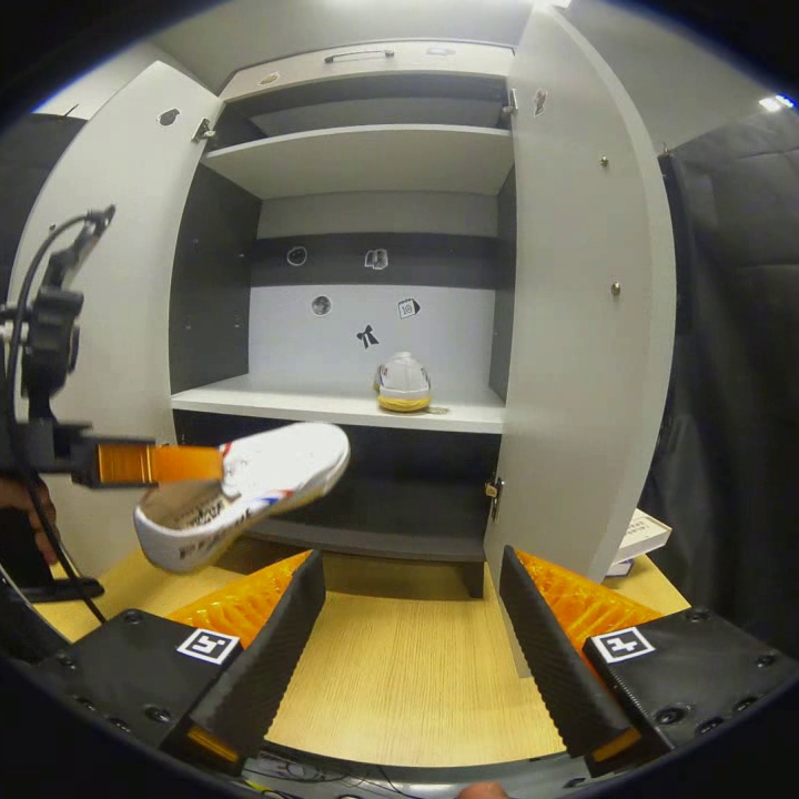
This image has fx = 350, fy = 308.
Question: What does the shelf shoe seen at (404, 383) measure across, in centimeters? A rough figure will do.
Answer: To grasp the shelf shoe seen at (404, 383), the gripper must open about 7 cm.

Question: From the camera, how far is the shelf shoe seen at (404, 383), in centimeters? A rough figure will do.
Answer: The distance between the lens and the shelf shoe seen at (404, 383) is 41 cm.

